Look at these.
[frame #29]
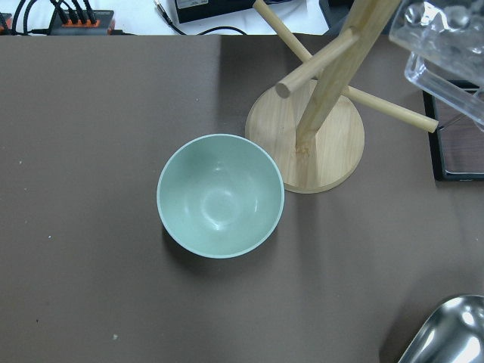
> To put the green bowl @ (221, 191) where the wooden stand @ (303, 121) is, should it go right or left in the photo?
right
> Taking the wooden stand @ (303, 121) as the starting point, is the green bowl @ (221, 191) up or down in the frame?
down
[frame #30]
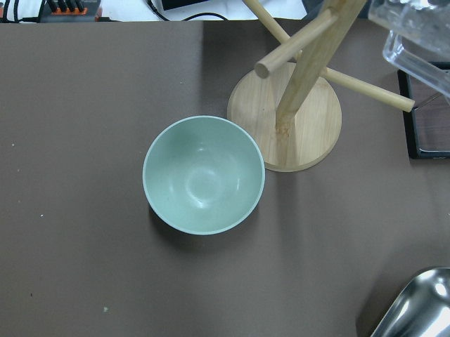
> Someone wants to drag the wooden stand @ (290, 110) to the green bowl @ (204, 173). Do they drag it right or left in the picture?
left
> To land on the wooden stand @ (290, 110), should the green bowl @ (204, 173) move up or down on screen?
up
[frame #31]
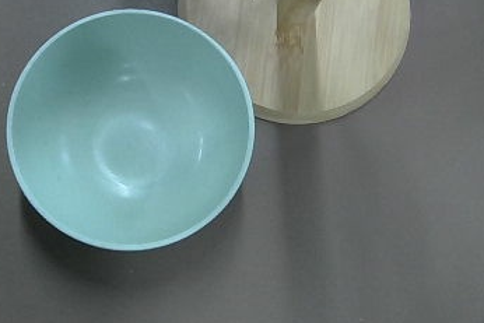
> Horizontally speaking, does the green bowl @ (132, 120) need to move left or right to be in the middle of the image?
right
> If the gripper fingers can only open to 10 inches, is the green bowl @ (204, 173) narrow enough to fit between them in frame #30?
yep
